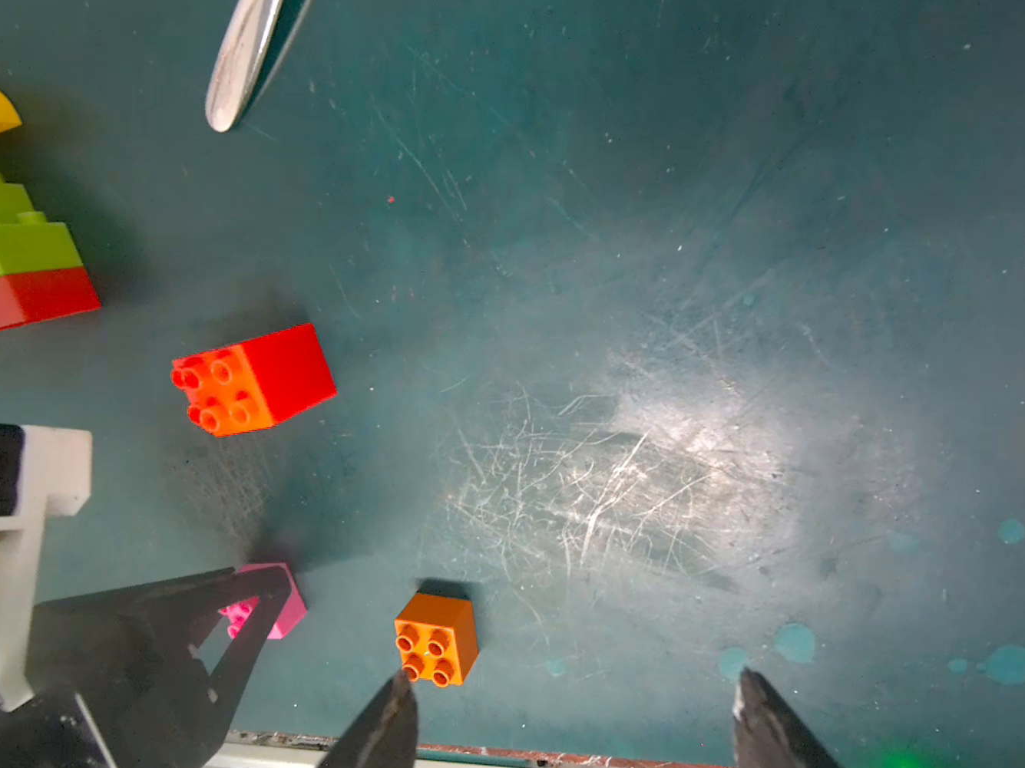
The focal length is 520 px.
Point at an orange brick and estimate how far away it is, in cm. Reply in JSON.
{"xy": [437, 639], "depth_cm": 23.9}
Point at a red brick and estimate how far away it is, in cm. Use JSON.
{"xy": [255, 377], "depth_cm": 20.7}
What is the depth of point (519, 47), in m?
0.172
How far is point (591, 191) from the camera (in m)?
0.180
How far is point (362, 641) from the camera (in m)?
0.285
